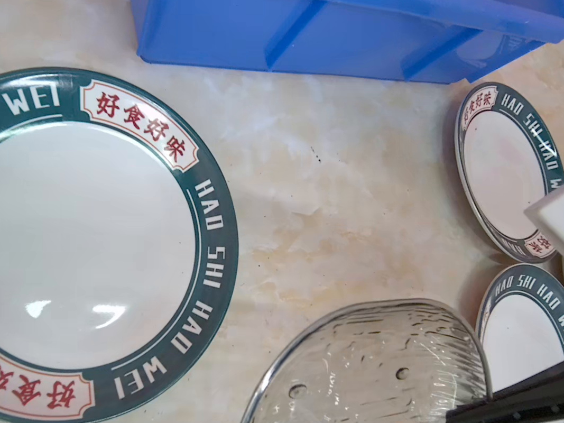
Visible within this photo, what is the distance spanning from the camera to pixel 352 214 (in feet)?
1.007

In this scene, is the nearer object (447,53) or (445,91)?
(447,53)

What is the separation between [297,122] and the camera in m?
0.298

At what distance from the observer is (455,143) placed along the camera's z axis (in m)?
0.370

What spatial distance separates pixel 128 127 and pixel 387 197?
0.224 metres

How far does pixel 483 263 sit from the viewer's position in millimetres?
382

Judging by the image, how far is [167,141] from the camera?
22.0 cm

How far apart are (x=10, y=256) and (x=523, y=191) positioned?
1.581 ft

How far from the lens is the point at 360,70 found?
0.330 metres

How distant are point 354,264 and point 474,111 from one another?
225 millimetres

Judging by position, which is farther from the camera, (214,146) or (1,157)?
(214,146)

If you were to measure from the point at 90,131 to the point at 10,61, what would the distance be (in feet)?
0.193

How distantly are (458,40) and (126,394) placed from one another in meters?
0.331

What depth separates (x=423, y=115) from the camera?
38.5cm

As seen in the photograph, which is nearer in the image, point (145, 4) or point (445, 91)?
point (145, 4)

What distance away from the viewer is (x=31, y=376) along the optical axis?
0.502 ft

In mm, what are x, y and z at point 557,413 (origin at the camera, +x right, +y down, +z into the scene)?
(116, 82, 169)

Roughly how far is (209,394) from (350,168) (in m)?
0.203

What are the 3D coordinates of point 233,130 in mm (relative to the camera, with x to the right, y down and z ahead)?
(-38, -55, 263)

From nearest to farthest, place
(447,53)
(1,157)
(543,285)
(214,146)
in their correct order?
(1,157) < (214,146) < (447,53) < (543,285)

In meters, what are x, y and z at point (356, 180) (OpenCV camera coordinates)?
(0.059, -0.023, 0.318)

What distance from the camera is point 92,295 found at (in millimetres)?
181

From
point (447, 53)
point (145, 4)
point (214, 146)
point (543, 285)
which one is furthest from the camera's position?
point (543, 285)
